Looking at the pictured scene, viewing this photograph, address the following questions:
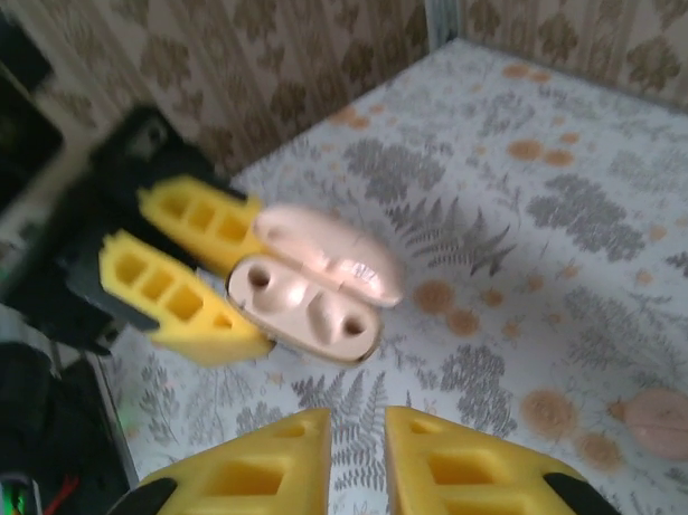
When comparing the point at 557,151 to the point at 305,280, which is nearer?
the point at 305,280

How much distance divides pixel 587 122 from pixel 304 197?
1.219 ft

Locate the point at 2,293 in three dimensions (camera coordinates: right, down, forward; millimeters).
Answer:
(-116, 12, 149)

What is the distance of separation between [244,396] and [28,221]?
30.5 centimetres

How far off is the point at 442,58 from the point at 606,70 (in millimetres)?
246

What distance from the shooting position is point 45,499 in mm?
397

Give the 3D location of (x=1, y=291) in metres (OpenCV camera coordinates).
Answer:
(-0.117, 0.011, 0.150)

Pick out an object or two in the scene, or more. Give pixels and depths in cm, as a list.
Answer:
- charging case (310, 306): 14.2 cm

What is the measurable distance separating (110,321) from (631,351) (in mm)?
385

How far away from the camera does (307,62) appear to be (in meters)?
0.69

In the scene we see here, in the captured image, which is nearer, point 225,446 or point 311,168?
point 225,446

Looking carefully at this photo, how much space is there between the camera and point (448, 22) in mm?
775

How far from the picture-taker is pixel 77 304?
0.17 m

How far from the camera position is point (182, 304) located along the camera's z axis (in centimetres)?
15.1

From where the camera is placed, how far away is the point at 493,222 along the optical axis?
1.567ft

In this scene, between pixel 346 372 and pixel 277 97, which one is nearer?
pixel 346 372

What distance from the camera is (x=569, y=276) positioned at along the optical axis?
1.361 feet

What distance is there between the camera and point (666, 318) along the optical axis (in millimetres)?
367
